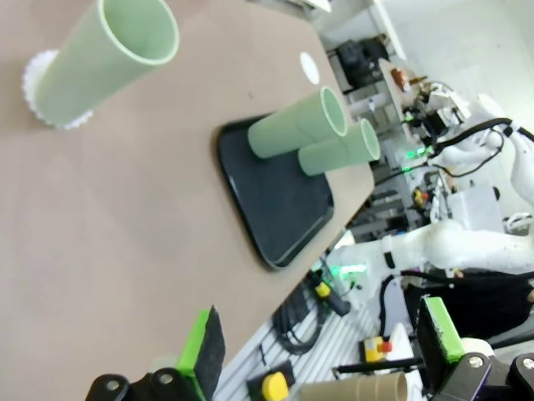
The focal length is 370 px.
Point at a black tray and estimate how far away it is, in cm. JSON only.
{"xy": [284, 205], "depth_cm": 69.2}
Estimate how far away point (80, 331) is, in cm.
29.8
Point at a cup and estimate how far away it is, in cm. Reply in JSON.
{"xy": [315, 119], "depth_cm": 56.3}
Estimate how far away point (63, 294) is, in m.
0.297
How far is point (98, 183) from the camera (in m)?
0.368
